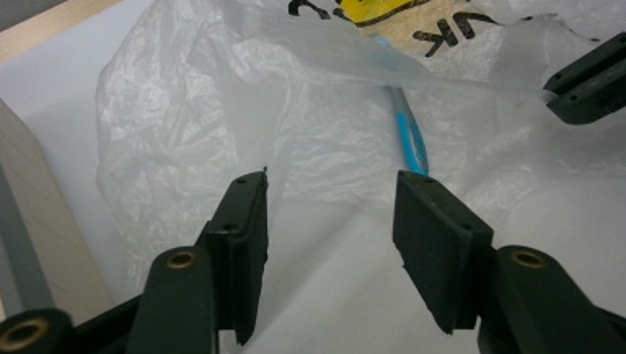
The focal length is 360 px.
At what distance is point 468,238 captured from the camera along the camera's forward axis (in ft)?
0.23

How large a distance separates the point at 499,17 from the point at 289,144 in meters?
0.19

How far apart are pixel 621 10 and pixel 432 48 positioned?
0.15 m

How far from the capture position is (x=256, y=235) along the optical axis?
8.3cm

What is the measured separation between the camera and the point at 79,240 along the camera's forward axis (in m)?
0.18

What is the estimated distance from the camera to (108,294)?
174mm

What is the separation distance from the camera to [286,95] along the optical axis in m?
0.23

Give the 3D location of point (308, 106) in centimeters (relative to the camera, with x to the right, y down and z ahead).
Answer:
(-0.3, -4.6, 23.0)

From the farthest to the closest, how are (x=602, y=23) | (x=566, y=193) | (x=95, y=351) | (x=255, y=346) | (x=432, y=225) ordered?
(x=602, y=23)
(x=566, y=193)
(x=255, y=346)
(x=432, y=225)
(x=95, y=351)

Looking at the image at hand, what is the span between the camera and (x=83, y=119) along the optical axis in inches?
9.66

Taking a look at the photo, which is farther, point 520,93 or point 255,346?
point 520,93

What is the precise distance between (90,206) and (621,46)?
289mm

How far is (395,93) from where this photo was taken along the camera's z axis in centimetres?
23.3

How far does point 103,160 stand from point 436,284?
21.6 cm

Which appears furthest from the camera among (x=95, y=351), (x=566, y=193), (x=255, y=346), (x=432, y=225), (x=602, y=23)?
(x=602, y=23)

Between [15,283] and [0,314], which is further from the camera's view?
[0,314]

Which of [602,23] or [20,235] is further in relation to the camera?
[602,23]

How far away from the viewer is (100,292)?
163mm

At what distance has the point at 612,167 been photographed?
200mm

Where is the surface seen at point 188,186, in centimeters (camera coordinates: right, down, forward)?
(-7.4, 0.6, 20.8)

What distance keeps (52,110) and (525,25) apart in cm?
34.6

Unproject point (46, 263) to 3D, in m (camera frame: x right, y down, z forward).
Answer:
(-0.095, 0.031, 0.123)

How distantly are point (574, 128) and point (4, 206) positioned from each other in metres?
0.28
